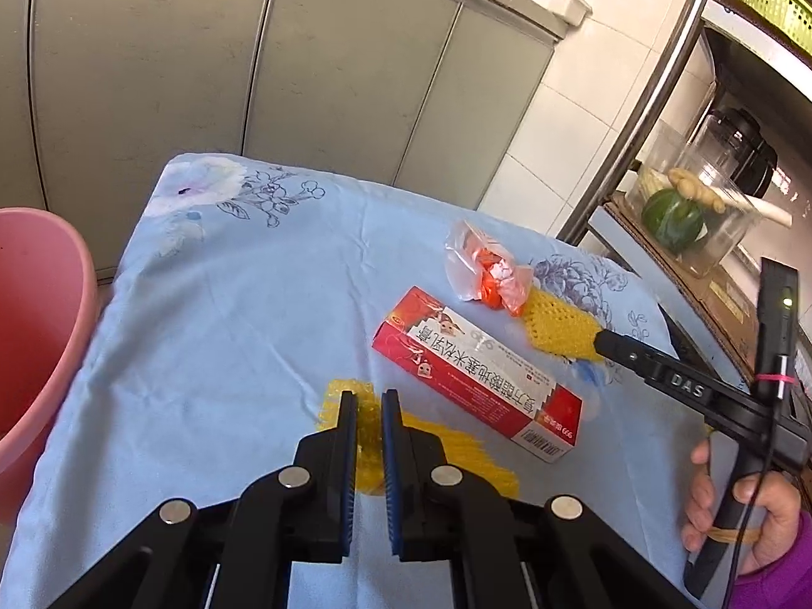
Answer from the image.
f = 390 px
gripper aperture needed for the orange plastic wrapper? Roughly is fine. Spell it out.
Seven centimetres.

